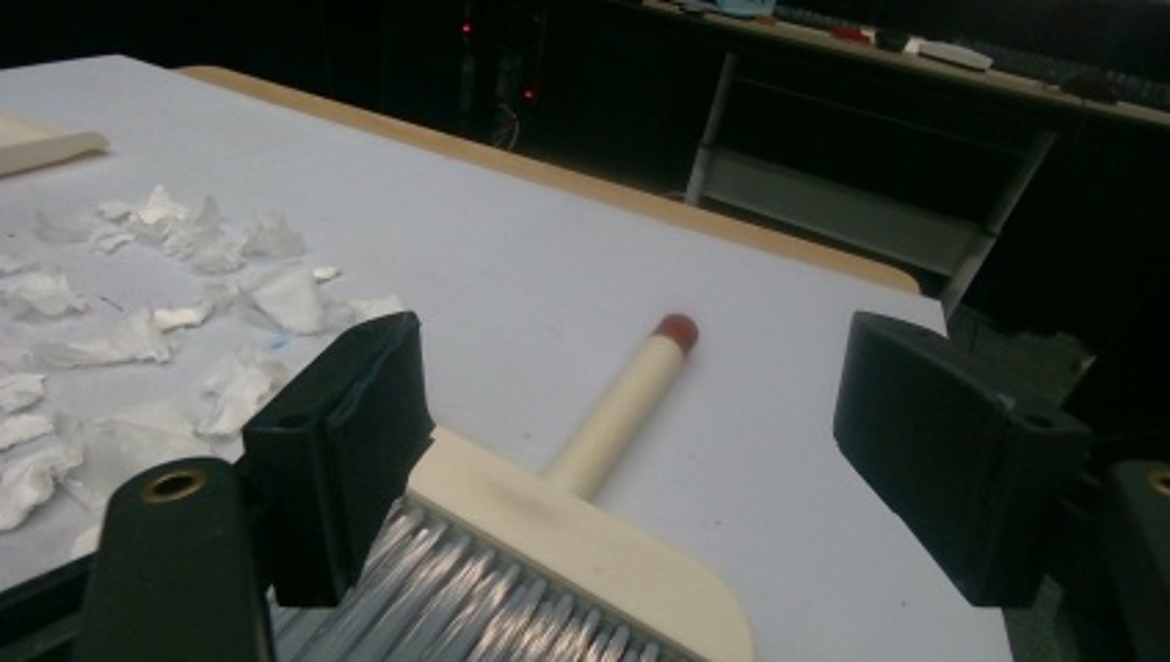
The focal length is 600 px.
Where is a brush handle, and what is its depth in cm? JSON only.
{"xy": [594, 448], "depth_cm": 25.7}
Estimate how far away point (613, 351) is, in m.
0.324
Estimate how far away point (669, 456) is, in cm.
26.7
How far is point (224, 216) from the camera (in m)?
0.378
